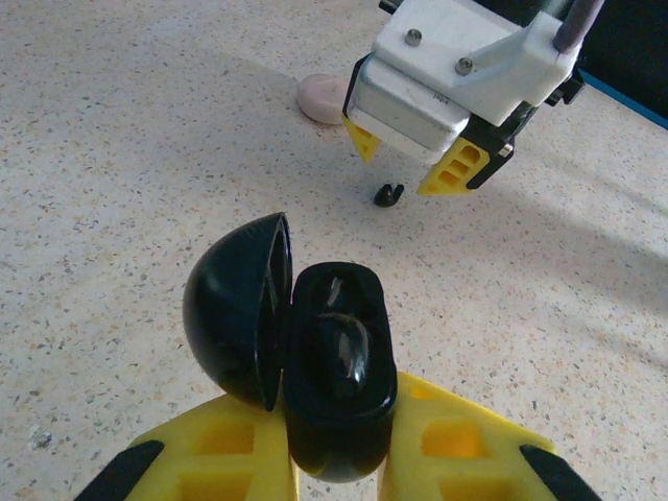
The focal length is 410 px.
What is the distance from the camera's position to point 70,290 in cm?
20.1

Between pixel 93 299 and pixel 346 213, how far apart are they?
0.159m

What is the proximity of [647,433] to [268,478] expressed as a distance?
28.6cm

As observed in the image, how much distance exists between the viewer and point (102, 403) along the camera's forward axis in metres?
0.178

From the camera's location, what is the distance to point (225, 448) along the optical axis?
0.068 metres

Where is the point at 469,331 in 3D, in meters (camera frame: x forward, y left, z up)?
(0.253, -0.084, -0.051)

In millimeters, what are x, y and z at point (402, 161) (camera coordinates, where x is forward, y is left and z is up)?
(331, -56, 72)

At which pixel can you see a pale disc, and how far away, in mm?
(320, 96), 319 mm

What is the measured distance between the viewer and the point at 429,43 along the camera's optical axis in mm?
140

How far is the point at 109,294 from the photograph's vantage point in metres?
0.206

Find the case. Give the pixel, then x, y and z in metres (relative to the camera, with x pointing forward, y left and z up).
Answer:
[340,365], at (0.065, -0.001, -0.018)

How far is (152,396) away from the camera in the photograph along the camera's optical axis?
18.4cm

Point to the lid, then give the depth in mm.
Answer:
(238, 310), 63 mm

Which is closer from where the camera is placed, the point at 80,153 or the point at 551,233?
the point at 80,153

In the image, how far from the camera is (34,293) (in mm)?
196

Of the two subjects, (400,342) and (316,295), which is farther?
(400,342)

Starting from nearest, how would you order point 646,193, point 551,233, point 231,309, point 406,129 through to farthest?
point 231,309, point 406,129, point 551,233, point 646,193

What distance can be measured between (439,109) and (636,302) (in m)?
0.277

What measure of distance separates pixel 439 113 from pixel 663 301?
0.995 feet

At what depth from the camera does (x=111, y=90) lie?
289mm
